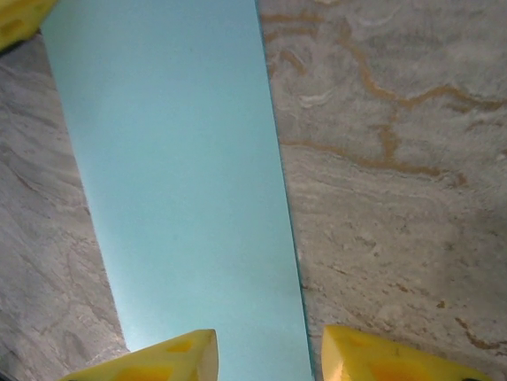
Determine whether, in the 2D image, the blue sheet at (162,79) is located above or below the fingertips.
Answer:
above
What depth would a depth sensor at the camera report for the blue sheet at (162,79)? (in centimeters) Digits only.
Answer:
11
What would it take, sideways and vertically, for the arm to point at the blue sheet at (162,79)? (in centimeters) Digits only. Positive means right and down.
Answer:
[-3, -6]
